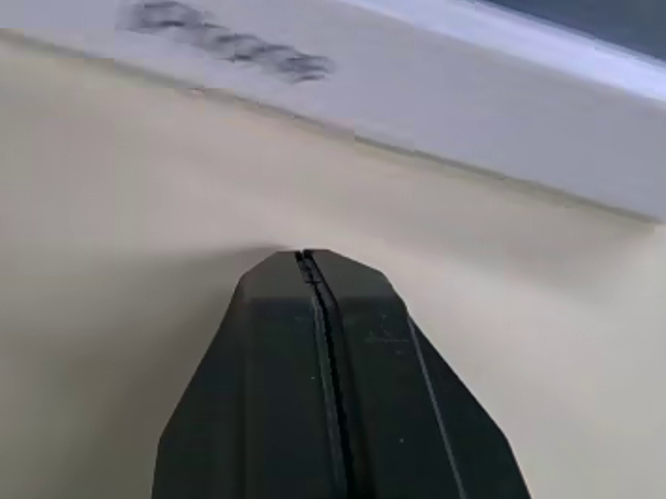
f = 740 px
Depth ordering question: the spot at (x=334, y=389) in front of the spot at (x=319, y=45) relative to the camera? yes
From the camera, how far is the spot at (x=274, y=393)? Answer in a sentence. The spot at (x=274, y=393) has a depth from the camera of 6.6 centimeters.
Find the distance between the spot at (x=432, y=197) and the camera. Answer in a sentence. The range from the camera to the spot at (x=432, y=197) is 11.5 centimeters.
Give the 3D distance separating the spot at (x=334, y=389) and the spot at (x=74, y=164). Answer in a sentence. The spot at (x=334, y=389) and the spot at (x=74, y=164) are 4.8 centimeters apart.
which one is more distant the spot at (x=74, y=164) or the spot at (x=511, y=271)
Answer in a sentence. Out of the spot at (x=74, y=164) and the spot at (x=511, y=271), the one further from the camera is the spot at (x=511, y=271).
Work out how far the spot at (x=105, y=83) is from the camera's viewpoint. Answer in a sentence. The image puts the spot at (x=105, y=83) at a depth of 10.0 centimeters.
